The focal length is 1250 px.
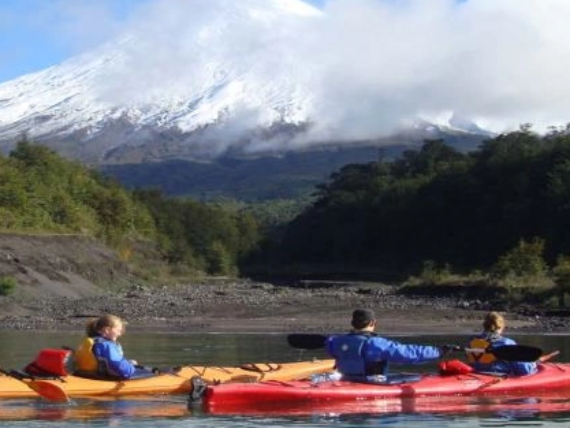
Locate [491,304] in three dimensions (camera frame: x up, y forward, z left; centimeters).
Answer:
(-391, 5479, -891)

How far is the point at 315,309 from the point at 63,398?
36580 mm

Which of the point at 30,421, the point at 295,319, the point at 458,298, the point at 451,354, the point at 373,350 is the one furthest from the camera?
the point at 458,298

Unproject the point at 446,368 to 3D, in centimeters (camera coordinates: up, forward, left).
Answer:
(-237, 1933, -246)

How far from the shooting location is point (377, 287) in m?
79.3

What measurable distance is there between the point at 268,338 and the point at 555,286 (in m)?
22.6

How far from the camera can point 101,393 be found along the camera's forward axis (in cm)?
1692

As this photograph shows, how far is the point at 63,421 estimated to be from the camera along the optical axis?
15.0 metres

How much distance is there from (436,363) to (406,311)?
24832 mm

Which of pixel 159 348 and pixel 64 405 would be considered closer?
pixel 64 405

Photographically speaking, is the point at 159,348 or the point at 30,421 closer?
the point at 30,421

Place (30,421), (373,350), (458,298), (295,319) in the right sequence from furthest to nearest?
(458,298) → (295,319) → (373,350) → (30,421)

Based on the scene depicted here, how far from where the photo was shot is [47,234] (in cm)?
7339

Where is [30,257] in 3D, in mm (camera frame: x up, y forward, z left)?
(-2369, 66770, 13748)

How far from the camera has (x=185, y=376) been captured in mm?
17827

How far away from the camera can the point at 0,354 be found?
27.7 m

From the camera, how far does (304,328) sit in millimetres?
43102

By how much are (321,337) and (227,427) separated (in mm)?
5784

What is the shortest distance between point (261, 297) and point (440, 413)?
48.1 m

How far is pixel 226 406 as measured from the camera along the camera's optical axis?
1674cm

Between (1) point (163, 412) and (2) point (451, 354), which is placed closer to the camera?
(1) point (163, 412)

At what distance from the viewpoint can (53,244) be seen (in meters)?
72.3

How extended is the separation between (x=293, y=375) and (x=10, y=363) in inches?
329
